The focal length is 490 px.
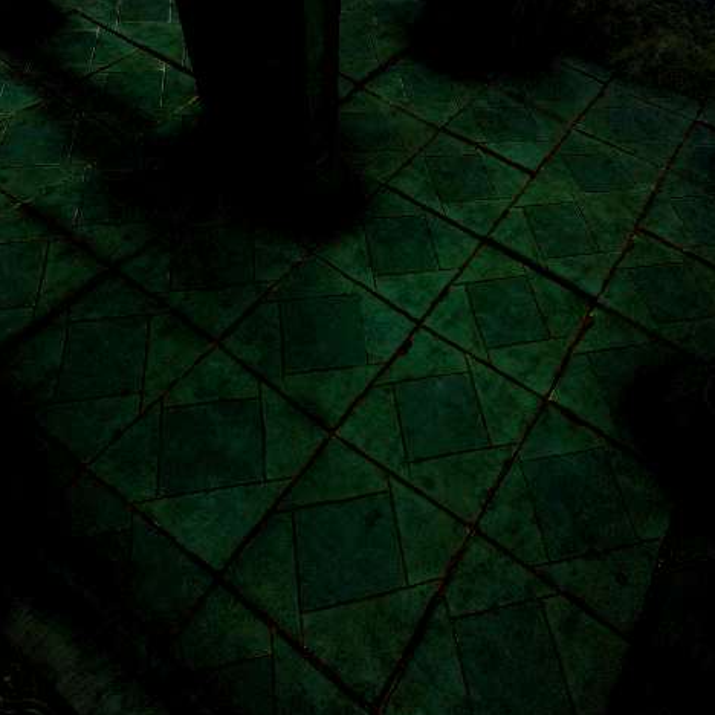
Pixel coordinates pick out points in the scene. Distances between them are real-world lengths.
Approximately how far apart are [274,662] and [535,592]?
44.2 inches

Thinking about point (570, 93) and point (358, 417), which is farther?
point (570, 93)

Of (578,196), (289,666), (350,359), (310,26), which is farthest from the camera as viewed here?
(578,196)

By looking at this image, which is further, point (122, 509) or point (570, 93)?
point (570, 93)

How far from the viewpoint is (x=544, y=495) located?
240 cm

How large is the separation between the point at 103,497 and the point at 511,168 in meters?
3.25

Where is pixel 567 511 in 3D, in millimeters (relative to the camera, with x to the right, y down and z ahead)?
(1020, 735, 2373)

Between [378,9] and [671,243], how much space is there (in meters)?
3.43

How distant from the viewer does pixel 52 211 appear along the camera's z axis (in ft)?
10.0

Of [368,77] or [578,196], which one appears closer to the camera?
[578,196]

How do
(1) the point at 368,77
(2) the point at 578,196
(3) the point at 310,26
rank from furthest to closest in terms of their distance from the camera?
(1) the point at 368,77
(2) the point at 578,196
(3) the point at 310,26

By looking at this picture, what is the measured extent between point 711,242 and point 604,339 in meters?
1.30

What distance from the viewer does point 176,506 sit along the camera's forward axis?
90.4 inches

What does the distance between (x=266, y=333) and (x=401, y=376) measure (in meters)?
0.78

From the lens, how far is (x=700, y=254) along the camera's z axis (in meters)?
3.15

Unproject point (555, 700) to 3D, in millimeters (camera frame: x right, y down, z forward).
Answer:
(792, 1354, 2019)

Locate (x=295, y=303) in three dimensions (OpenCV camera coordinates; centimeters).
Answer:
(-35, -32, 284)

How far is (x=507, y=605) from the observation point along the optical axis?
2161 millimetres

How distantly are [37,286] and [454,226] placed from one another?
97.8 inches

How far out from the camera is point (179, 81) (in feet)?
12.2

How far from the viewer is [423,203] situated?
10.7 ft

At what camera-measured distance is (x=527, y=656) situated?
208 centimetres

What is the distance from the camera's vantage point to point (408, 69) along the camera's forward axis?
3.97 metres
